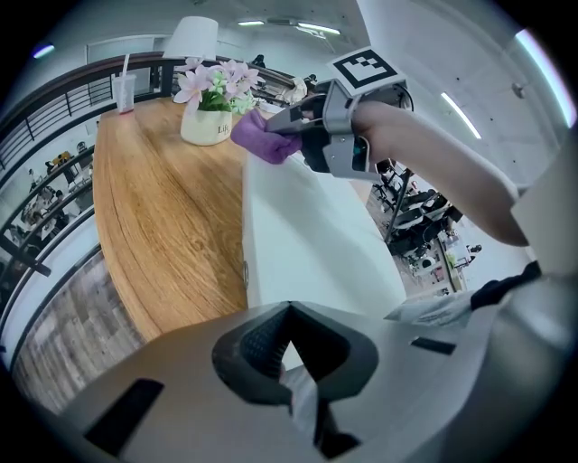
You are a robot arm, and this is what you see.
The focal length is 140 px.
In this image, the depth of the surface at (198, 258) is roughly 148 mm.
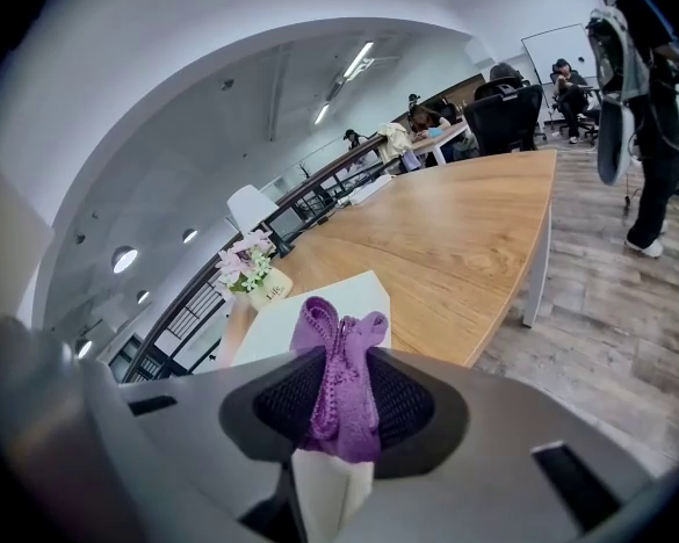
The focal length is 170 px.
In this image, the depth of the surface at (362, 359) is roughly 105 mm.
